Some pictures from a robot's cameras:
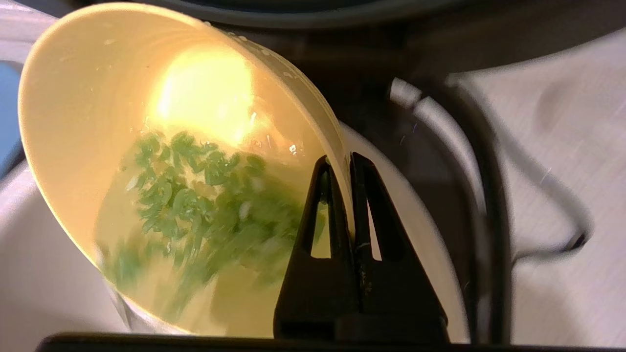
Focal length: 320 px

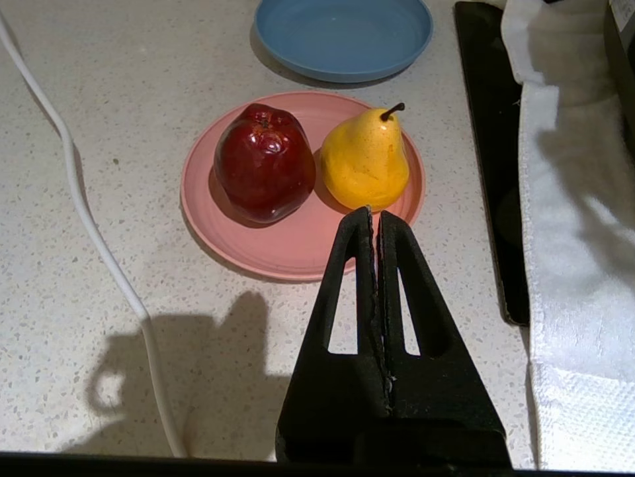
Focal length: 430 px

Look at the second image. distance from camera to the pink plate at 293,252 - 0.338 m
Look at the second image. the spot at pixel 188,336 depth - 0.304 m
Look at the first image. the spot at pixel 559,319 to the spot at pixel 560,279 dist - 0.033 m
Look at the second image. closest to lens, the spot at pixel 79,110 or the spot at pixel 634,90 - the spot at pixel 634,90
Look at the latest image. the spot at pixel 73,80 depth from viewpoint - 0.452 m
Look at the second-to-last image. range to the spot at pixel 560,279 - 0.271 m
